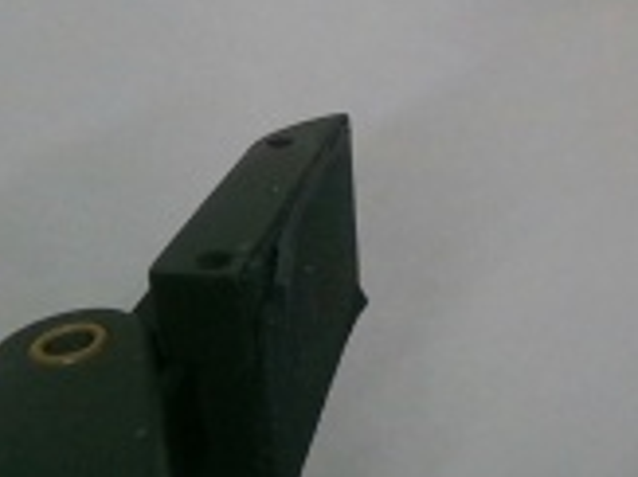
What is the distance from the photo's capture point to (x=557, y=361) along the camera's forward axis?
165 mm

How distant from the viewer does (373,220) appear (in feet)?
0.556

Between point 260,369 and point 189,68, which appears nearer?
point 260,369

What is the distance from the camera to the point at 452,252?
0.170 metres

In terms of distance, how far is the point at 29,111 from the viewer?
164 mm

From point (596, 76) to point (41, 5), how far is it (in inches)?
4.74

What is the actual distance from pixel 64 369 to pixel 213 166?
96 mm

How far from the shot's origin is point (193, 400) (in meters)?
0.079

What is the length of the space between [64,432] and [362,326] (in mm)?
98

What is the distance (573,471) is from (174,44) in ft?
0.371

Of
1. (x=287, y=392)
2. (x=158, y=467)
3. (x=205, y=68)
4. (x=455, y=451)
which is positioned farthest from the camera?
(x=205, y=68)

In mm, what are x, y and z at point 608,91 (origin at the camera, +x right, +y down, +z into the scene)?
(69, -35, 195)

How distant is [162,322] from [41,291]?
0.080 metres

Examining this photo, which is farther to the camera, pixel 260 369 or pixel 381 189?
pixel 381 189

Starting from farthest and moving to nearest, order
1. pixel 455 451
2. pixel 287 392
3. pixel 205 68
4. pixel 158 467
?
pixel 205 68 > pixel 455 451 > pixel 287 392 > pixel 158 467

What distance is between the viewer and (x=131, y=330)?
0.078 metres

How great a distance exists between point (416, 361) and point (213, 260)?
8.9cm

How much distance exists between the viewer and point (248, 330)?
0.076 meters

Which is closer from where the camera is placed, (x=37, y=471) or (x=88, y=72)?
(x=37, y=471)

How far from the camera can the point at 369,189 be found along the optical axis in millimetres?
172

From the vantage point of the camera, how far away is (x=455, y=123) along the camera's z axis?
0.597 ft

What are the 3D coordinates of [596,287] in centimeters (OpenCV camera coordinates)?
(5.8, 1.1, 17.3)

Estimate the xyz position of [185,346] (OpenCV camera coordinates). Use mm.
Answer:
(-11, 9, 78)
